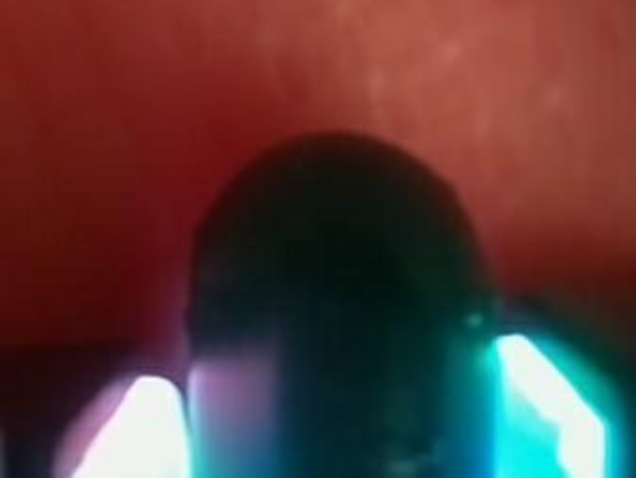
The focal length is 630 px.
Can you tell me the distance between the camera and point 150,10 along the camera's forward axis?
6.3cm

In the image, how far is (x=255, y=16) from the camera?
2.50 inches

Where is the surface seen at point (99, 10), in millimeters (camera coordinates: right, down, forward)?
(-23, -24, 63)

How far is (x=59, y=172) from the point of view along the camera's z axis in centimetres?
6.7

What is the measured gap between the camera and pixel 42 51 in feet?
0.211

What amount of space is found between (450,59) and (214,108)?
26mm

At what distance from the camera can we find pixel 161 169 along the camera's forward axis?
0.218 ft

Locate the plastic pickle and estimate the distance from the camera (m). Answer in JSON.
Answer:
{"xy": [336, 325], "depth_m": 0.059}

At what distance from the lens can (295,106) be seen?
0.214 feet

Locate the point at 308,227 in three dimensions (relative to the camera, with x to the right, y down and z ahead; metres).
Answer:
(-0.001, -0.001, 0.060)

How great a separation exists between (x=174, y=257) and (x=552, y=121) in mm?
43

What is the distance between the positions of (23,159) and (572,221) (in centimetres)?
6.0

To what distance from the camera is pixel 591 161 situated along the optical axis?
2.60 inches

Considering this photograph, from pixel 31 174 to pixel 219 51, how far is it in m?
0.024

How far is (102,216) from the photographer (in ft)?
0.221
